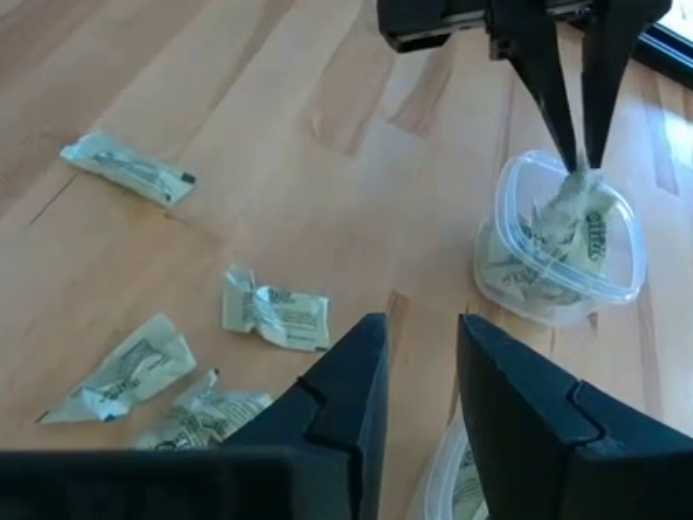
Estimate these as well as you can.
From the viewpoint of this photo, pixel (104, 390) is 0.209 meters away.
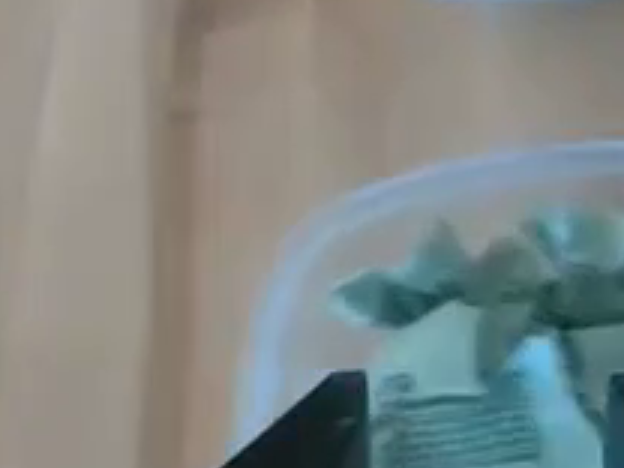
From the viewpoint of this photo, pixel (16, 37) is 0.313 meters away.
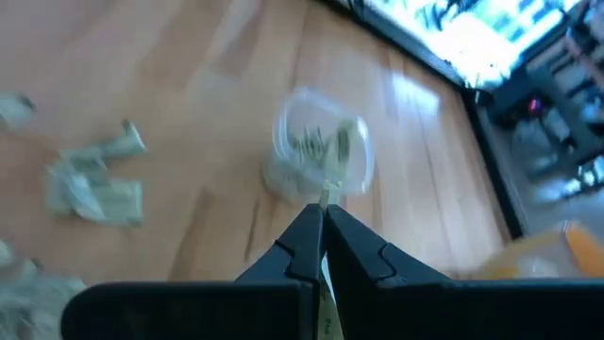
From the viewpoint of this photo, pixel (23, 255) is 0.160 meters away.
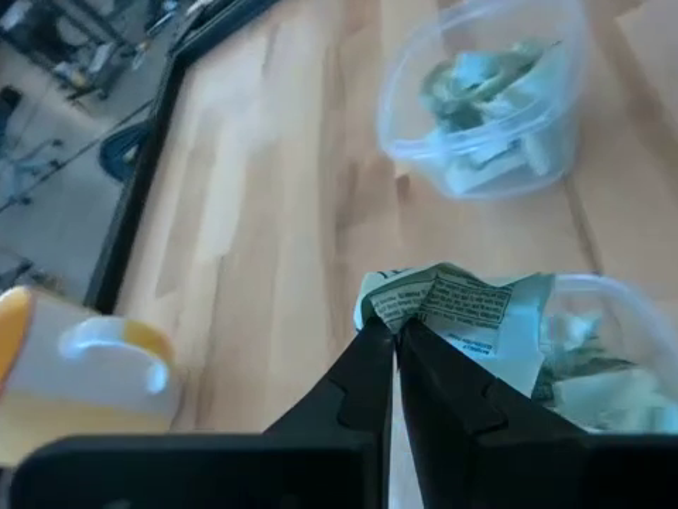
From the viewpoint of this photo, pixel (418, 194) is 0.251 meters away.
